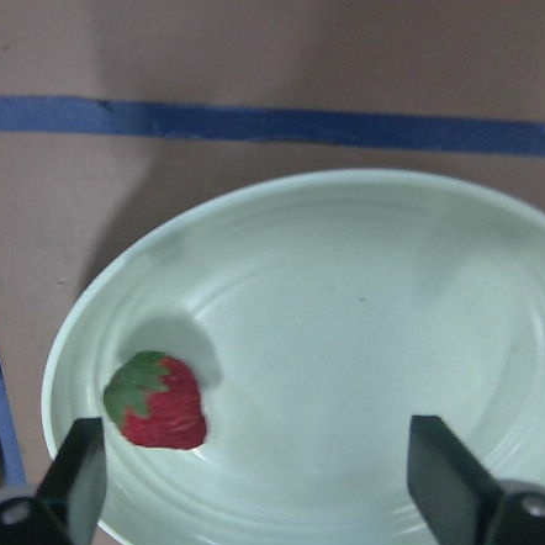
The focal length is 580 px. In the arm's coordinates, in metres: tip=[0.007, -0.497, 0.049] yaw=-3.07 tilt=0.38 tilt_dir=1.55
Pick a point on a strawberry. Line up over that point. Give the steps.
Strawberry: pixel (151, 397)
Going straight down, the gripper lands at: (254, 334)
Gap right in the image ≈ -0.035 m
Gap up in the image ≈ -0.017 m
Image right, in the arm's axes = (cos(yaw), sin(yaw)) = (cos(-3.07), sin(-3.07)) = (-0.997, -0.072)
Image up, in the arm's axes = (-sin(yaw), cos(yaw)) = (0.072, -0.997)
Move = gap right × image right + gap up × image up = -0.035 × (-0.997, -0.072) + (-0.017) × (0.072, -0.997) = (0.034, 0.019) m
Target = tip + move = (0.007, -0.497) + (0.034, 0.019) = (0.041, -0.478) m
Length of the move = √(0.034² + 0.019²) = 0.039 m
Already lined up (within 0.02 m)? 0.039 ≥ 0.02, so no
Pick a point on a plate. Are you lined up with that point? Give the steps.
Plate: pixel (334, 305)
Going straight down, the gripper lands at: (254, 334)
Gap right in the image ≈ 0.026 m
Gap up in the image ≈ 0.012 m
Image right, in the arm's axes = (cos(yaw), sin(yaw)) = (cos(-3.07), sin(-3.07)) = (-0.997, -0.072)
Image up, in the arm's axes = (-sin(yaw), cos(yaw)) = (0.072, -0.997)
Move = gap right × image right + gap up × image up = 0.026 × (-0.997, -0.072) + 0.012 × (0.072, -0.997) = (-0.025, -0.014) m
Target = tip + move = (0.007, -0.497) + (-0.025, -0.014) = (-0.018, -0.511) m
Length of the move = √((-0.025)² + (-0.014)²) = 0.029 m
Lined up (within 0.02 m)? 0.029 ≥ 0.02, so no
